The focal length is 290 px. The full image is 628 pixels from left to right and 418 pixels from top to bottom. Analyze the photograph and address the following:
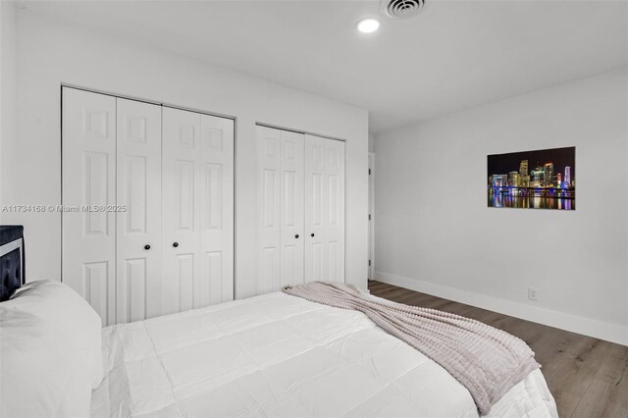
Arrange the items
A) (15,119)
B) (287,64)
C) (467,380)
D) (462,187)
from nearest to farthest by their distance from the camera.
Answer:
(467,380) < (15,119) < (287,64) < (462,187)

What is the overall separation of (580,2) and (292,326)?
273cm

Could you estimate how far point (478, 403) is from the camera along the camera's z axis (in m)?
1.18

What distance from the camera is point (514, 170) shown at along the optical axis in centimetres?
348

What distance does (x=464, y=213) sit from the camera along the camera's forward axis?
13.0 feet

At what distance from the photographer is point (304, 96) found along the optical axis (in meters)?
3.27

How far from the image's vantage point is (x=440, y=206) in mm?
4230

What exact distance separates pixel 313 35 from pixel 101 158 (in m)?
1.84

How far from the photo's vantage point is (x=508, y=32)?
2.18 m

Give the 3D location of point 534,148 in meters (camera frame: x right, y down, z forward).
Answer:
(2.50, -0.68, 3.33)

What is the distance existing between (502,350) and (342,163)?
2.62 meters

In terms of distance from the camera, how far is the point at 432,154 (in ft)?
14.1

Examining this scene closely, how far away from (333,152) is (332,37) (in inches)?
57.5

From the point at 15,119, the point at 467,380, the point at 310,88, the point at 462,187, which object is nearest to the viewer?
the point at 467,380

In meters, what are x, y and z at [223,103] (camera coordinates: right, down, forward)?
(-0.84, -0.97, 2.71)

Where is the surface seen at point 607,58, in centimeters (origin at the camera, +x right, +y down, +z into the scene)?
(258, -132, 258)

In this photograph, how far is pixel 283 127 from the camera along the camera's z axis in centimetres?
311

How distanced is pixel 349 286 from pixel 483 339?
133 cm

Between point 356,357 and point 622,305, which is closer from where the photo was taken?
point 356,357

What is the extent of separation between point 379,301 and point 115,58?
273 cm

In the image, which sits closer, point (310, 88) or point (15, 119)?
point (15, 119)

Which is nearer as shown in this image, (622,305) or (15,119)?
(15,119)

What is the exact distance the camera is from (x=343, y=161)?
145 inches
